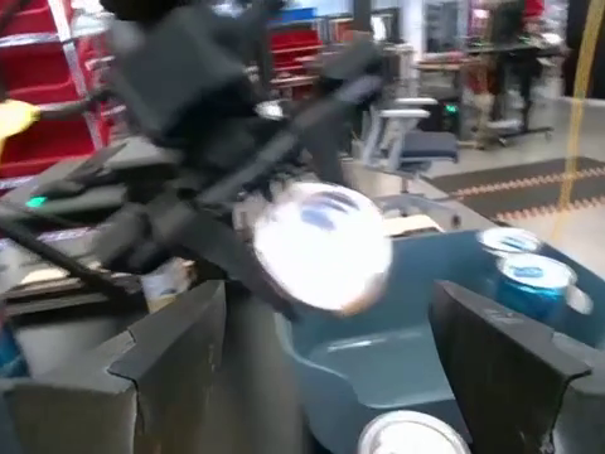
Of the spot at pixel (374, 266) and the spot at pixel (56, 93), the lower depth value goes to the spot at pixel (374, 266).
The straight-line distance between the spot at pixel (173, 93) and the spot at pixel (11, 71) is 7.9 feet.
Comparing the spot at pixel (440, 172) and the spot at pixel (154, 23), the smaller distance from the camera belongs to the spot at pixel (154, 23).
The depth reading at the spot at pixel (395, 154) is 8.1 feet.
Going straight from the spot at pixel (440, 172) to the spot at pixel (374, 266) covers 12.6 feet.
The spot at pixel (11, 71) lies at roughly 6.5 feet from the camera.
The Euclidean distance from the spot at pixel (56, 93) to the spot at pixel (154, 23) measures 7.2 feet.
